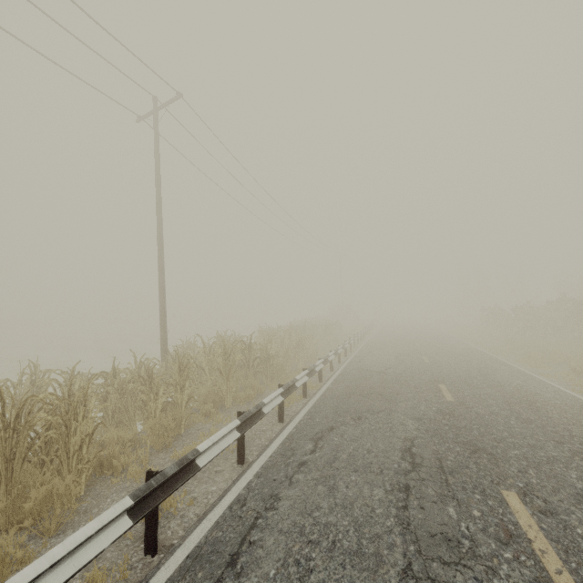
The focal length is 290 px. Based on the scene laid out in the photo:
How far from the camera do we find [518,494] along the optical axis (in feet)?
12.7

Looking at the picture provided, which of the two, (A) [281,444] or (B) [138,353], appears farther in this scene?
(B) [138,353]

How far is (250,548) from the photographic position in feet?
10.3

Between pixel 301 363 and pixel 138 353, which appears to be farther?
pixel 138 353

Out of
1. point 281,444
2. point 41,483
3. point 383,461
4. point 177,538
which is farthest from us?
point 281,444

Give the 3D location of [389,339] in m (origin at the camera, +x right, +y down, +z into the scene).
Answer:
(7.97, 3.89, 23.73)

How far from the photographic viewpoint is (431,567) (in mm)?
2820

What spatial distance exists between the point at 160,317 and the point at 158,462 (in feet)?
24.5

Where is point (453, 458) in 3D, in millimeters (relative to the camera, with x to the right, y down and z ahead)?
(2674, 2764, 4820)

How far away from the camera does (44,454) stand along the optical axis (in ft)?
14.1

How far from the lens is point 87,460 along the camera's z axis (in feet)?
15.6

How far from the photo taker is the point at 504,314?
28.6m

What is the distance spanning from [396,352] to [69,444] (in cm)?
1553

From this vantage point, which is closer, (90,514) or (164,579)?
(164,579)

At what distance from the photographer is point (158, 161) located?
1262 cm

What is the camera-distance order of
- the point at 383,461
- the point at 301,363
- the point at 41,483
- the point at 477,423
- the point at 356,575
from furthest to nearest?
the point at 301,363
the point at 477,423
the point at 383,461
the point at 41,483
the point at 356,575

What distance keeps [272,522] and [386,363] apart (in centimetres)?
1074

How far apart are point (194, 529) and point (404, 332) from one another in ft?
97.9

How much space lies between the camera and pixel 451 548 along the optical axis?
303cm

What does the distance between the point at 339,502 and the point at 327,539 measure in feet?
2.17

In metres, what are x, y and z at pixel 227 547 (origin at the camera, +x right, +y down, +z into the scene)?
(-0.70, 2.80, 3.20)

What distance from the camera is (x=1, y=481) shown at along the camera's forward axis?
3676 mm
